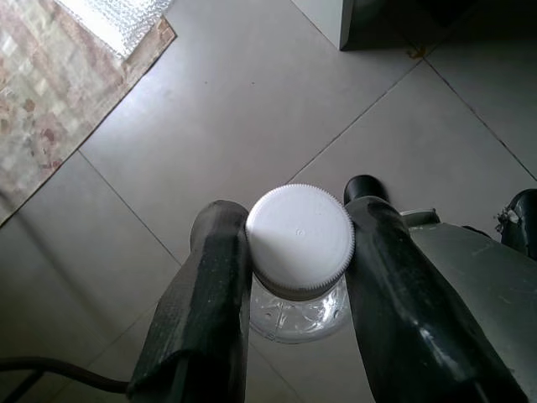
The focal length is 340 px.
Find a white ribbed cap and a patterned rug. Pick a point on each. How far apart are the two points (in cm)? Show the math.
White ribbed cap: pixel (299, 228), depth: about 8.2 cm
Patterned rug: pixel (62, 80), depth: about 67.7 cm
Gap in the image plane: about 49.2 cm
Depth gap = 67.7 - 8.2 = 59.5 cm
Total distance = sqrt(gap in the image plane^2 + depth gap^2) = sqrt(49.2^2 + 59.5^2) = 77.2 cm
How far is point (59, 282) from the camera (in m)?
0.753
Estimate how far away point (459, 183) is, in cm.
58.9
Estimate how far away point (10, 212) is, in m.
0.746
